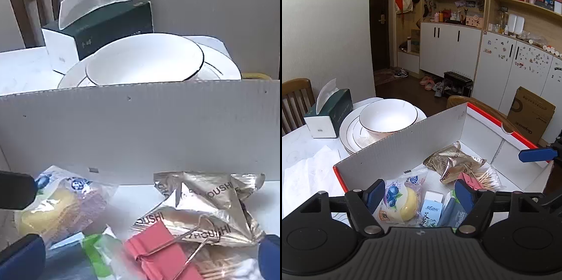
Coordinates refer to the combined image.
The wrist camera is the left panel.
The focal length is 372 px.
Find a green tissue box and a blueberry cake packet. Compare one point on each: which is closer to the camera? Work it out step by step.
Green tissue box: at (102, 29), depth ≈ 48.9 cm
Blueberry cake packet: at (62, 206), depth ≈ 27.2 cm
Compare the depths: 27.2 < 48.9
Closer to the camera: blueberry cake packet
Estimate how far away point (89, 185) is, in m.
0.278
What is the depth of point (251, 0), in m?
1.172
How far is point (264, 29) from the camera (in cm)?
124.1
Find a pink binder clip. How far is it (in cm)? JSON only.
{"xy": [164, 268], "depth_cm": 21.9}
